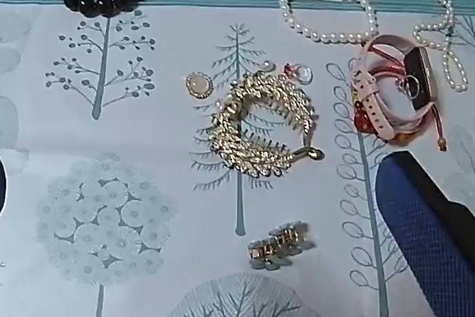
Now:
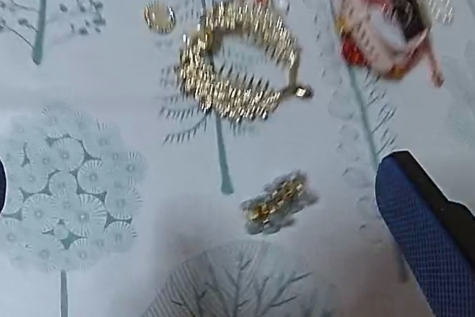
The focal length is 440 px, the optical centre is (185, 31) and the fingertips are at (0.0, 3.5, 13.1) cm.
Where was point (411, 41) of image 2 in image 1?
[419, 112]
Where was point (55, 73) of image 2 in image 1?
[110, 128]
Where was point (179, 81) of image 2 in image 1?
[210, 141]
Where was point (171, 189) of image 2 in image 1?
[195, 228]
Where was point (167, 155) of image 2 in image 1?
[194, 200]
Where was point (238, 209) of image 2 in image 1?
[246, 248]
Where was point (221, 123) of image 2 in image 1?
[242, 177]
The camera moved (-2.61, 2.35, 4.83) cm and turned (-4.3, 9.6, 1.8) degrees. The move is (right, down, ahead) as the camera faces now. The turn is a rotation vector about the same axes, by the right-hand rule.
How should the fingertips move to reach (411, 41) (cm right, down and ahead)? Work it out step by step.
In image 1: (419, 112)
Lens distortion: too large to triangulate
Depth ≈ 25.7 cm
Right of the camera ≈ 14.6 cm
Down from the camera ≈ 0.7 cm
Offset = (right, down, depth) - fingertips = (14.6, 0.7, 25.7) - (0.0, 3.5, 13.1) = (14.6, -2.8, 12.6) cm
If I closed now, would that point be between the fingertips? no
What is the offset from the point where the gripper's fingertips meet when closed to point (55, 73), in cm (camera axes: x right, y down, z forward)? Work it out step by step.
In image 1: (110, 128)
Lens distortion: small
With the camera's turn undone = (110, 128) rotated by (4.3, -9.6, -1.8) degrees = (36, 101)
Parallax in y = 101 - 73 = 28 px
Pixels from centre = 101 - 31 = 70 px
Depth = (focal length · move down - pixels from centre · move ahead) / parallax = (440 · 2.35 - 70 · 4.83) / 28 = (1034 - 338.1) / 28 = 695.9 / 28 = 24.9 cm
Right of the camera ≈ -7.7 cm
Down from the camera ≈ 2.5 cm
Offset = (right, down, depth) - fingertips = (-7.7, 2.5, 24.9) - (0.0, 3.5, 13.1) = (-7.7, -1.0, 11.8) cm
If I closed now, would that point be between the fingertips? no
